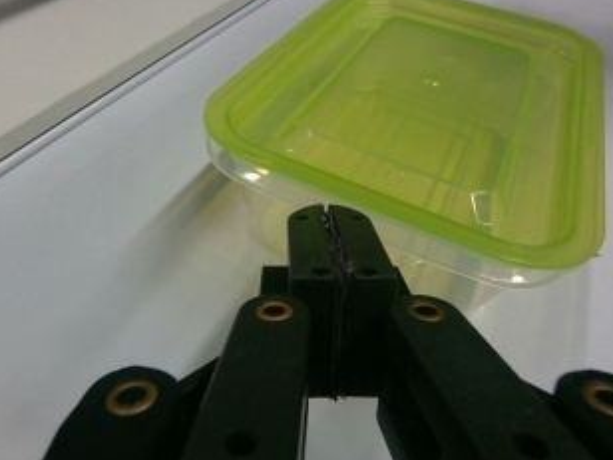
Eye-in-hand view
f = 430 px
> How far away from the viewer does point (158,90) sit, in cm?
21.5
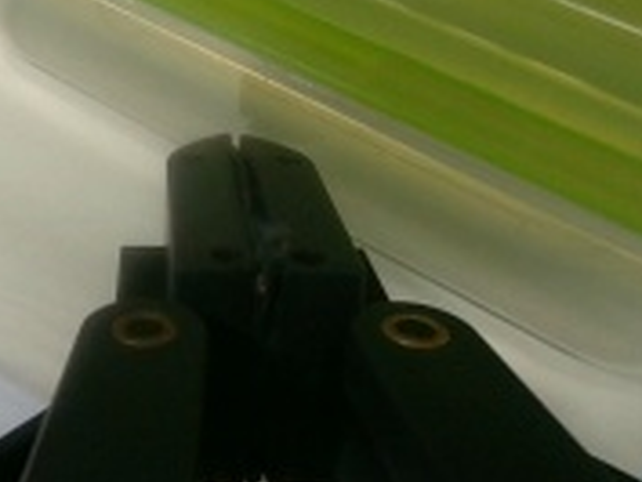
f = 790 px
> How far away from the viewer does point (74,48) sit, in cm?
11.5
